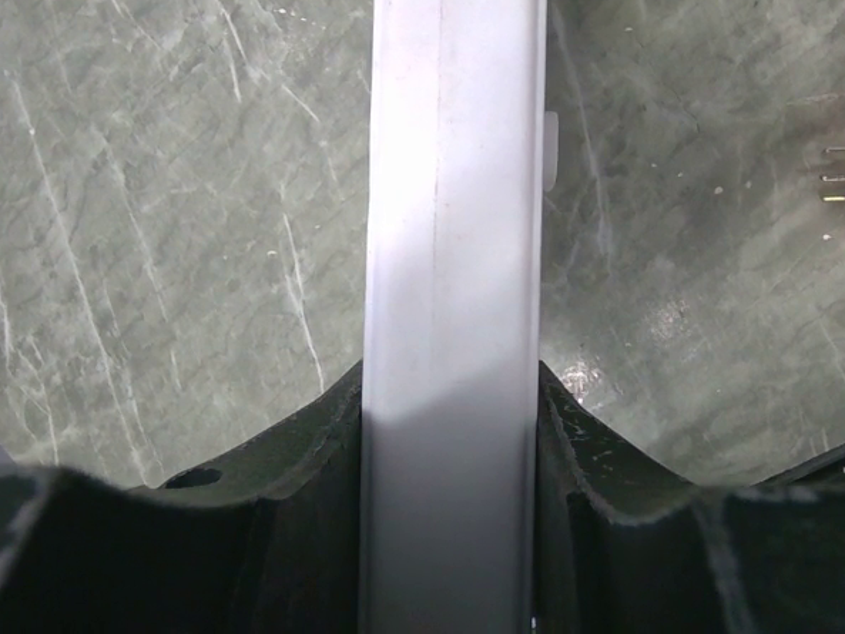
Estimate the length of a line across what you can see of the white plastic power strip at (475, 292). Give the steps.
Physical size: about 2.7 cm
Opposite edges: (369, 289), (538, 294)
Size in pixels = sqrt((538 - 369)^2 + (294 - 289)^2) = 169 px
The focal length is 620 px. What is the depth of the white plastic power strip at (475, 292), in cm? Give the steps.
Depth = focal length * physical size / size in pixels = 620 * 2.7 / 169 = 9.9 cm
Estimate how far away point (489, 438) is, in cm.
10.0
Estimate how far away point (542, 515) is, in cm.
10.1
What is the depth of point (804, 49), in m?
0.22
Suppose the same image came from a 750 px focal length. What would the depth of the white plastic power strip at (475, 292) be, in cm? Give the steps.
Depth = focal length * physical size / size in pixels = 750 * 2.7 / 169 = 12.0 cm
